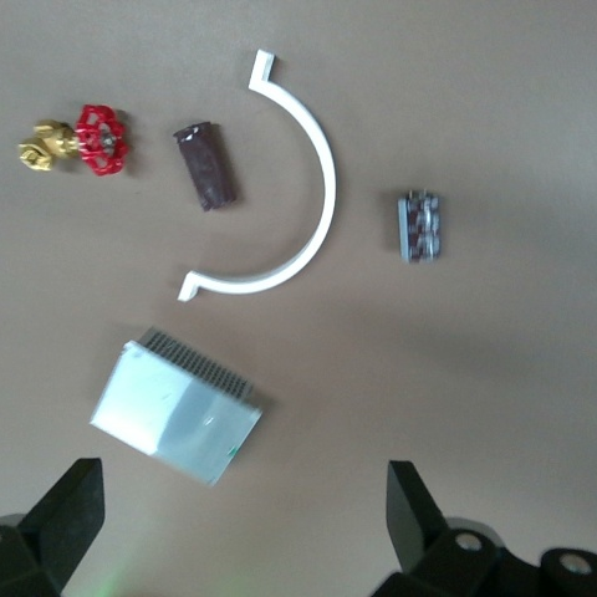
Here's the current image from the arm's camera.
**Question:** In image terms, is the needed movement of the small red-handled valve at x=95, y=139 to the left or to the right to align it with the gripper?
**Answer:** Right.

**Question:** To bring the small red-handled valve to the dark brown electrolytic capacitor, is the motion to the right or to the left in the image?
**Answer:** Right.

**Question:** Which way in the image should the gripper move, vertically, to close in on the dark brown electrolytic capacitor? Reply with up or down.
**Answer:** Up.

